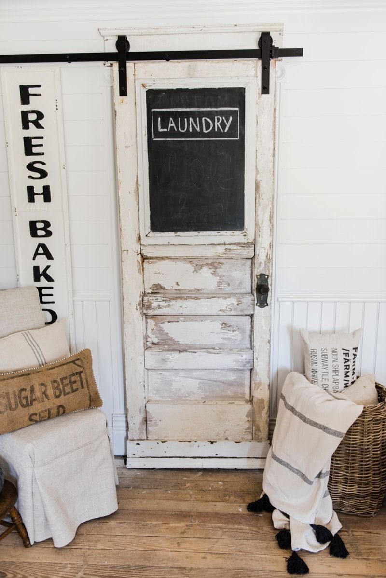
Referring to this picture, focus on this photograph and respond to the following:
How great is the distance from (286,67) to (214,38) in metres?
0.40

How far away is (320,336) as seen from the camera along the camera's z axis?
2.36 meters

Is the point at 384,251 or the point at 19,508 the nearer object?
the point at 19,508

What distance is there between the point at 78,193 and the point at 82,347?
89 centimetres

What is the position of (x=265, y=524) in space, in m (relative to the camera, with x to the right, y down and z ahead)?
(0.34, 1.11, 2.06)

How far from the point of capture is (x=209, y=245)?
2.36 metres

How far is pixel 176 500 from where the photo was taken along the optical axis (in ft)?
7.34

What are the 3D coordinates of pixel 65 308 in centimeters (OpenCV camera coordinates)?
(-73, 11, 251)

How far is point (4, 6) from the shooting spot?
224cm

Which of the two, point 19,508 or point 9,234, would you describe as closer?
point 19,508

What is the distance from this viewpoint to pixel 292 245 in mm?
2430

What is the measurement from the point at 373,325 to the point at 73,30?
2.28 m

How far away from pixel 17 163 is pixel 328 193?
67.0 inches

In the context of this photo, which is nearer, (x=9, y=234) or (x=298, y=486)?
(x=298, y=486)

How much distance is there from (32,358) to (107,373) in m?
0.57

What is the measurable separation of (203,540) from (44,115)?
225 cm

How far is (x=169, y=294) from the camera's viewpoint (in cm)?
244

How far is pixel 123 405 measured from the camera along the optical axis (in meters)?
2.62

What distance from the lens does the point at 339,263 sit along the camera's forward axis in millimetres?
2443

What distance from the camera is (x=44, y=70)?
2303 mm

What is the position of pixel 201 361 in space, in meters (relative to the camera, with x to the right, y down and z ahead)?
(0.05, 0.41, 2.46)
